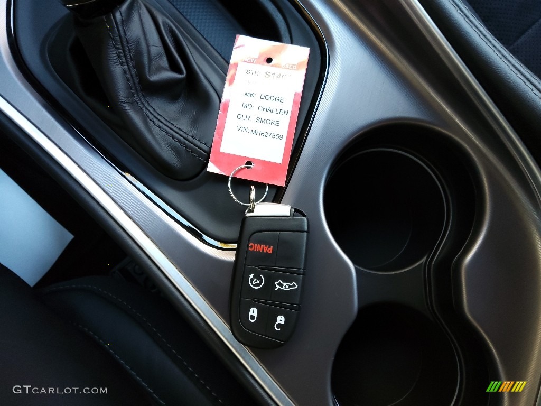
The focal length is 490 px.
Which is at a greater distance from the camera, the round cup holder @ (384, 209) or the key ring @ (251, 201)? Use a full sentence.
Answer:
Between the round cup holder @ (384, 209) and the key ring @ (251, 201), the more distant from the lens is the round cup holder.
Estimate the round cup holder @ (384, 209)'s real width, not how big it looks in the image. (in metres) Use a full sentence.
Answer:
A gripper closing on the round cup holder @ (384, 209) needs an opening of about 0.077 m.
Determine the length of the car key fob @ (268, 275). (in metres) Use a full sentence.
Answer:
Tip to tip, the car key fob @ (268, 275) measures about 0.075 m.
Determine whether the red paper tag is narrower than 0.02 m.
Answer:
no
